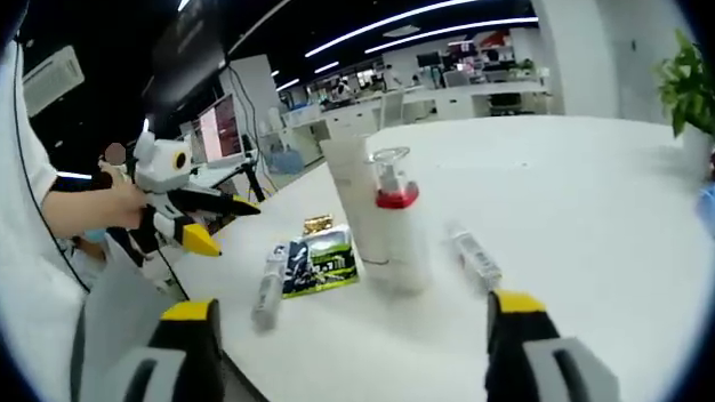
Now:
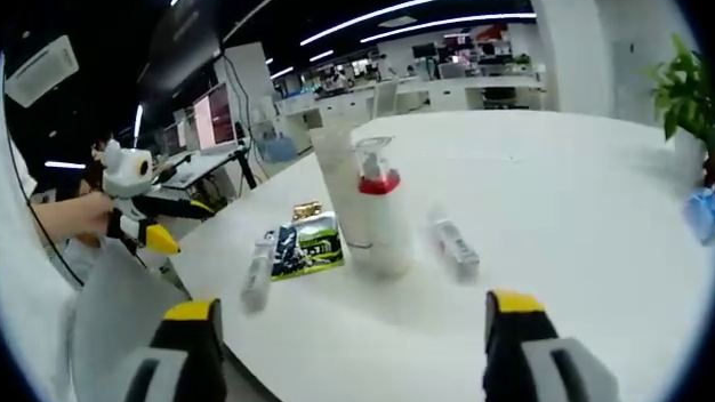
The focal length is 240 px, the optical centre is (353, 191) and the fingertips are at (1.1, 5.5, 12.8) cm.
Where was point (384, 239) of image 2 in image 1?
[401, 254]
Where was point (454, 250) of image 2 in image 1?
[475, 264]
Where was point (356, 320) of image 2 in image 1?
[373, 340]
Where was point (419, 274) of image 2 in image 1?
[439, 290]
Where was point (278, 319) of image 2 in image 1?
[290, 338]
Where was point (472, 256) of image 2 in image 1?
[493, 269]
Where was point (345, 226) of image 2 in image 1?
[360, 242]
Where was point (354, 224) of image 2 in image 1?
[370, 239]
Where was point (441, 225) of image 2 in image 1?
[460, 238]
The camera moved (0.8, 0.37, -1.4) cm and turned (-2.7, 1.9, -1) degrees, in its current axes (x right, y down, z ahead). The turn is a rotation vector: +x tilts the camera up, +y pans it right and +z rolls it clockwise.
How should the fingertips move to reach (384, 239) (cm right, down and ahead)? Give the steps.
In image 1: (401, 254)
Lens distortion: small
With the camera's turn undone = (401, 254) rotated by (2.7, -1.9, 1) degrees = (391, 242)
Shift in x = 391 − 384 = 7 px, too small to triangulate
Depth ≈ 25.8 cm
Right of the camera = (x − centre x) × depth ÷ focal length = (384 − 353) × 25.8 ÷ 240 = 3.3 cm
Down from the camera = (y − centre y) × depth ÷ focal length = (239 − 191) × 25.8 ÷ 240 = 5.2 cm
From the fingertips = (right, down, depth) − fingertips = (3.3, 5.2, 25.8) − (1.1, 5.5, 12.8) = (2.2, -0.3, 13.0) cm
Between the fingers? no
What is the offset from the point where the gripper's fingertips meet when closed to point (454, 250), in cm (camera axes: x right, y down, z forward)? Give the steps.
In image 1: (475, 264)
Lens distortion: too large to triangulate
Depth ≈ 25.7 cm
Right of the camera ≈ 11.9 cm
Down from the camera ≈ 6.9 cm
From the fingertips = (right, down, depth) − fingertips = (11.9, 6.9, 25.7) − (1.1, 5.5, 12.8) = (10.8, 1.4, 12.9) cm
Between the fingers? no
